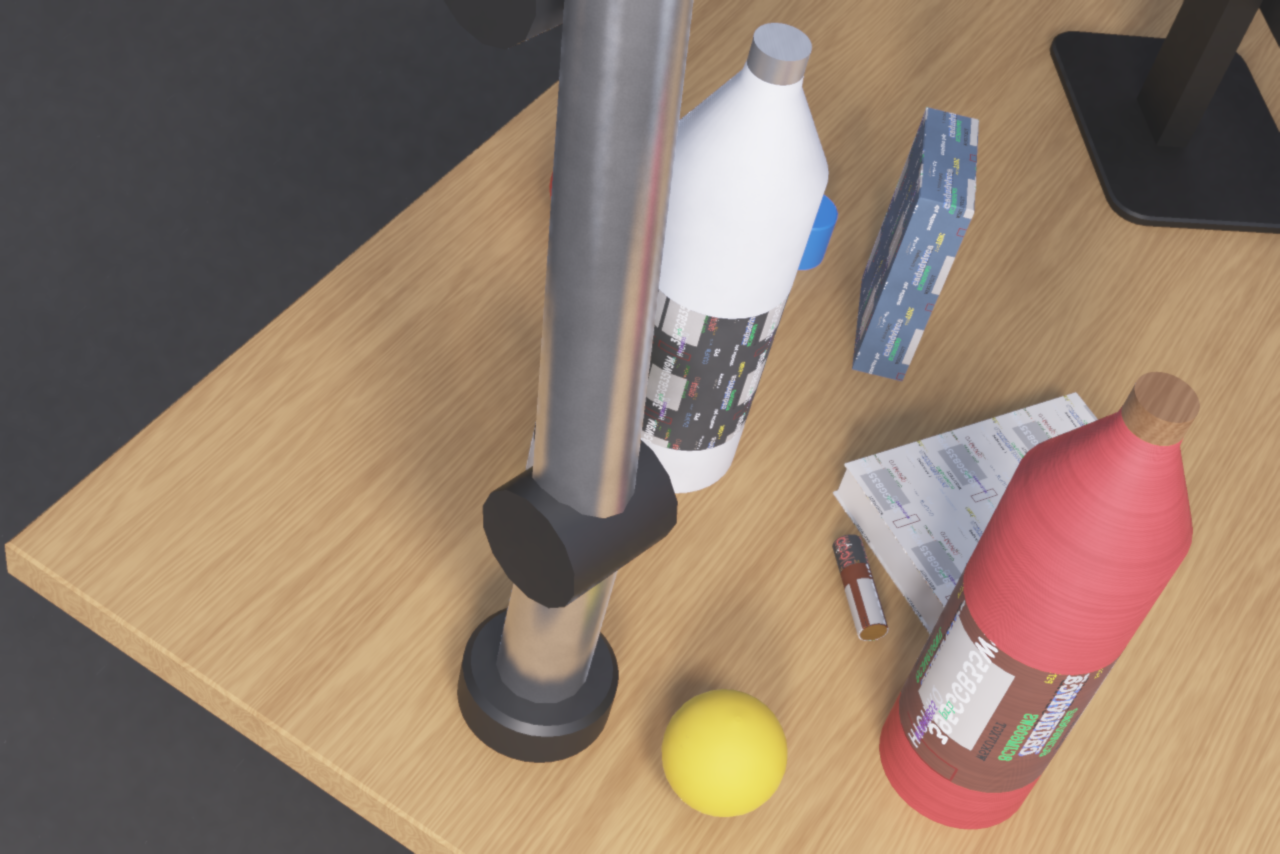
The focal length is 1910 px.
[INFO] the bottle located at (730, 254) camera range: 101.2 cm
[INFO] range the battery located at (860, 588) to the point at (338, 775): 32.3 cm
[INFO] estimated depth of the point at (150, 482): 109.8 cm
